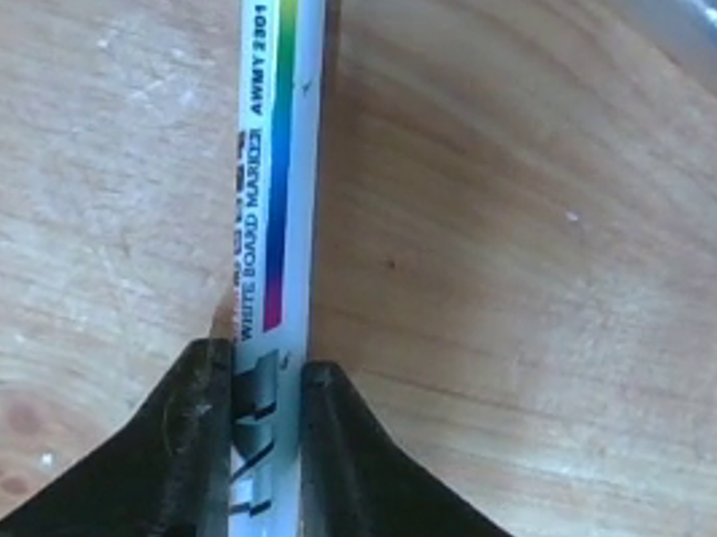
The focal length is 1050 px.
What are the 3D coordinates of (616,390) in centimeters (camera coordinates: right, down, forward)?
(3.6, 1.7, 15.3)

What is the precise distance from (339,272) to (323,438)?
42mm

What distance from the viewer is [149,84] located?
14.3 cm

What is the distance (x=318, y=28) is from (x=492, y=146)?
2.9 cm

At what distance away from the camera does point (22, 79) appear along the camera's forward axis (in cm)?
14.3

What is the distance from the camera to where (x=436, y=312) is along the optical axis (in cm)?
15.0

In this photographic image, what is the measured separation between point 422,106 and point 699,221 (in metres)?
0.041

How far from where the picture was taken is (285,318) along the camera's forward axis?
0.143 metres

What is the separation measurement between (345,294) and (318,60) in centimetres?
3.4

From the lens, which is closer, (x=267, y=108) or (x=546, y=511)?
(x=267, y=108)

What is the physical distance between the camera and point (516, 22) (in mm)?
139

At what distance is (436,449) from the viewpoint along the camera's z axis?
15.6 centimetres

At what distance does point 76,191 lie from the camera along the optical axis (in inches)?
5.79

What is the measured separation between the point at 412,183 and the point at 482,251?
14 millimetres

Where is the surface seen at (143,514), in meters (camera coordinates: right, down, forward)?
(-0.018, 0.020, 0.087)

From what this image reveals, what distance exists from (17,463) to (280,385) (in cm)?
4.6

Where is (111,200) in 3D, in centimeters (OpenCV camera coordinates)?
(-3.5, -1.0, 14.7)

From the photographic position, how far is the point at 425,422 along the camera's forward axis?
6.09 inches

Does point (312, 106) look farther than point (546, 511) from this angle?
No

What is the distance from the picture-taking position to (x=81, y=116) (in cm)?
14.4
